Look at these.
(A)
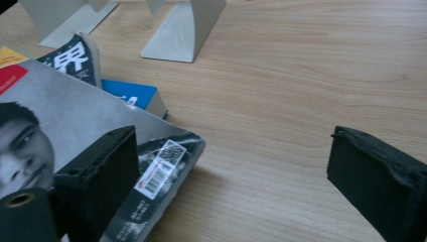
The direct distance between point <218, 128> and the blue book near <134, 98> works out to 82 mm.
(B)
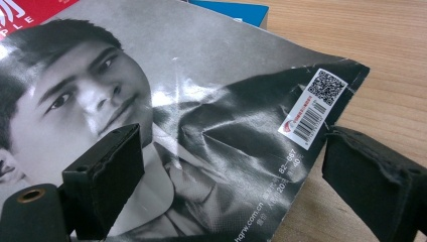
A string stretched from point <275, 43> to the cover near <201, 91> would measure 47 mm.
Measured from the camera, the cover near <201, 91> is 119 mm away.
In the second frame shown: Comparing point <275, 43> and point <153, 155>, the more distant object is point <275, 43>.
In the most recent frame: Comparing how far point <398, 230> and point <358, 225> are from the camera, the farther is point <358, 225>.
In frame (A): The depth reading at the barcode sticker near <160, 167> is 143 mm.
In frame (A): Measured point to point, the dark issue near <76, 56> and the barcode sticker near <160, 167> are 173 mm apart.
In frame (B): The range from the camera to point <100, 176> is 62 mm.
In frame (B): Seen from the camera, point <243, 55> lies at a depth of 123 mm.
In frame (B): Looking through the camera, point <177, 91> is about 122 mm away.
